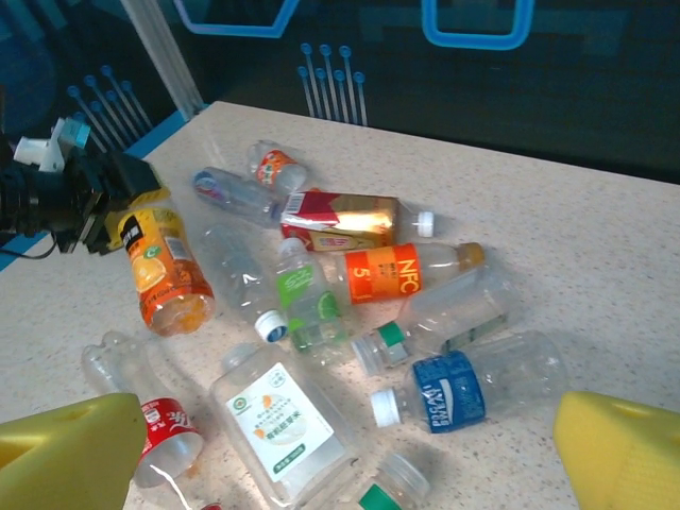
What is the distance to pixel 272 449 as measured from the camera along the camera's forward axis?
13.27 inches

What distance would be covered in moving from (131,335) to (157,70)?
0.590m

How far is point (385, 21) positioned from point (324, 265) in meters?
0.348

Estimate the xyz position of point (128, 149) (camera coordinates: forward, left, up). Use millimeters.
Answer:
(830, 429, 221)

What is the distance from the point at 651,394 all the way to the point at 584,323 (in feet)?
0.266

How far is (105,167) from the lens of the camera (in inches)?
15.89

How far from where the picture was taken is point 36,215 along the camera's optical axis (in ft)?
1.167

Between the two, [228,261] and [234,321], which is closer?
[234,321]

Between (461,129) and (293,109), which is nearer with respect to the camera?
(461,129)

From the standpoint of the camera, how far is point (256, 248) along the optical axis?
567 mm

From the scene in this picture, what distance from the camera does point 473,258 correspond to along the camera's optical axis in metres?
0.439

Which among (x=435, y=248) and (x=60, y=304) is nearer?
(x=435, y=248)

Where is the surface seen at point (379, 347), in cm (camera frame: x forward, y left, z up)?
(38.9, -3.6, -8.3)

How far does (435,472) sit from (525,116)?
1.509 feet

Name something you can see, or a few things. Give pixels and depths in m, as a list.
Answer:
- green-label bottle (308, 298): 0.422 m
- orange-label juice bottle (160, 271): 0.380 m

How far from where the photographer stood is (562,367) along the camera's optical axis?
1.100 feet

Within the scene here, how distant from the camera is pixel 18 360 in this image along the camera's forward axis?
1.682 ft

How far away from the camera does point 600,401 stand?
82 mm
